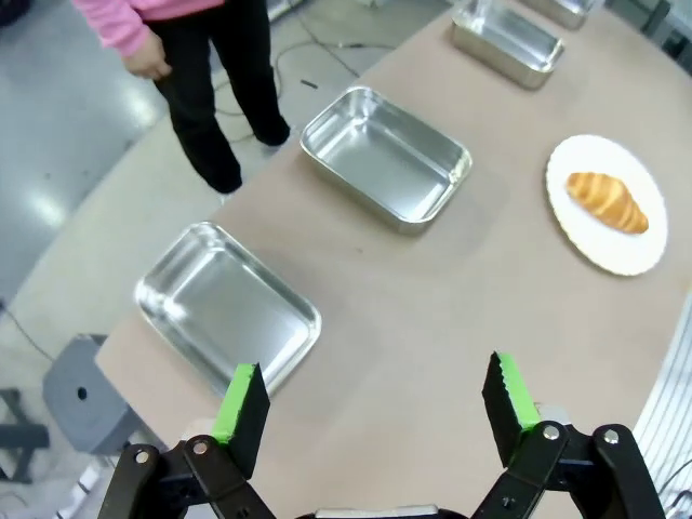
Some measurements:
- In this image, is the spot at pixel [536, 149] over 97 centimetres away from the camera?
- no
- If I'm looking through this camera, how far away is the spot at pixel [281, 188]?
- 48.3 centimetres
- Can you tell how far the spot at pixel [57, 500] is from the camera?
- 111.6 centimetres
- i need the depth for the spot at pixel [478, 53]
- 54.3 centimetres
